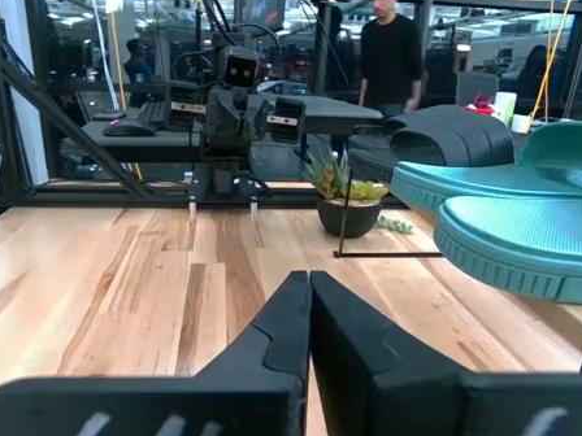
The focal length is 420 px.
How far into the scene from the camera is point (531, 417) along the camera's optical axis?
37mm

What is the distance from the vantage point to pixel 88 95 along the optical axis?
131.37 inches

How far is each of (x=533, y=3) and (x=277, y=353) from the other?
4305mm

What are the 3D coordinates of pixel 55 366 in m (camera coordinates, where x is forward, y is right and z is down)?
(0.343, -0.197, 0.125)

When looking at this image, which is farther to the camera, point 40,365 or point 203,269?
point 203,269

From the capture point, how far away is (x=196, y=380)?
3.6 cm

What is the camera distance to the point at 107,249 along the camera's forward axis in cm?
55.8

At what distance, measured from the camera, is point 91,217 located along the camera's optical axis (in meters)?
0.67

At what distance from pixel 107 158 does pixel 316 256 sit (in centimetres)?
39.3

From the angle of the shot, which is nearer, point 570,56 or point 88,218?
point 88,218

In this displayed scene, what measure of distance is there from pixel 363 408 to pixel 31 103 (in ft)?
2.46

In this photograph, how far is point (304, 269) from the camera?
543 mm

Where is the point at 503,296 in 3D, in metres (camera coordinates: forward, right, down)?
(0.507, 0.252, 0.093)

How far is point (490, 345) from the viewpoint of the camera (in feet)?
1.36

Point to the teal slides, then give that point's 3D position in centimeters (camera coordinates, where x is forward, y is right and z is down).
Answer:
(552, 204), at (24.8, 15.1, -0.8)

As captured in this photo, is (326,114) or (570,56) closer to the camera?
(326,114)

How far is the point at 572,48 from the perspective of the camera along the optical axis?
140.77 inches

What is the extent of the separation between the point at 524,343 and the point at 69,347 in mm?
432
